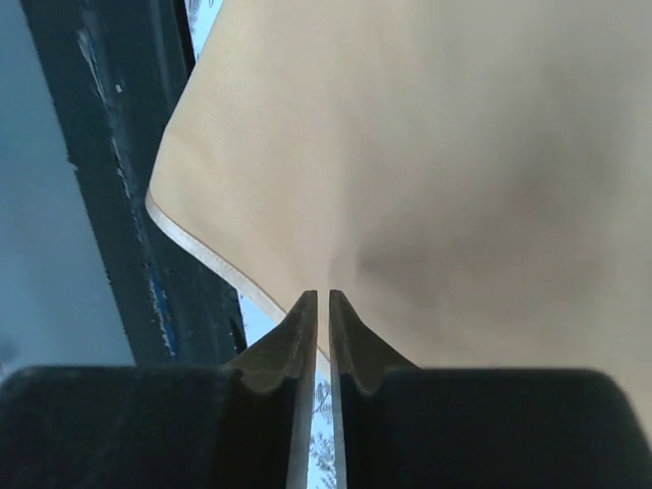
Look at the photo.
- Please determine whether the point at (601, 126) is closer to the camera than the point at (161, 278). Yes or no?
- yes
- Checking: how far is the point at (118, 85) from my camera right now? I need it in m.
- 0.206 meters
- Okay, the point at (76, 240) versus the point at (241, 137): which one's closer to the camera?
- the point at (241, 137)
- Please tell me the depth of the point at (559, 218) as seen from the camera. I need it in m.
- 0.123 meters
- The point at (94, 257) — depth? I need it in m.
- 0.292 meters
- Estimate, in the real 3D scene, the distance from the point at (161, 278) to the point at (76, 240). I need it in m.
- 0.095 meters
